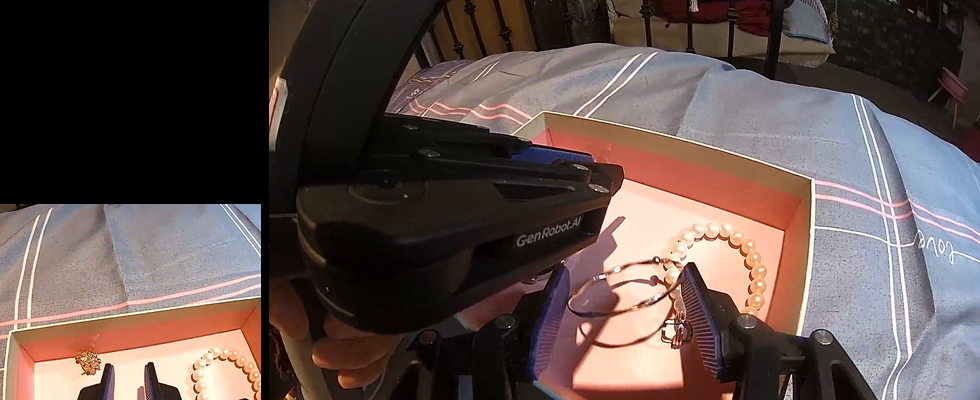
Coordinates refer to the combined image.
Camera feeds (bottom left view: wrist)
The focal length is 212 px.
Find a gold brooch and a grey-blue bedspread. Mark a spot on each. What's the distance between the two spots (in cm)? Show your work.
Gold brooch: pixel (89, 362), depth ≈ 15.9 cm
Grey-blue bedspread: pixel (165, 248), depth ≈ 24.1 cm
Offset across the image ≈ 13.8 cm
Depth offset = 24.1 - 15.9 = 8.2 cm
Distance = sqrt(offset across the image^2 + depth offset^2) = sqrt(13.8^2 + 8.2^2) = 16.1 cm
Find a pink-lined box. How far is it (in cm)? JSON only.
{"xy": [131, 320], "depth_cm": 14.0}
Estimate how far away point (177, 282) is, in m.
0.215
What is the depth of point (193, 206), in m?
0.301
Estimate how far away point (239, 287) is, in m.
0.215
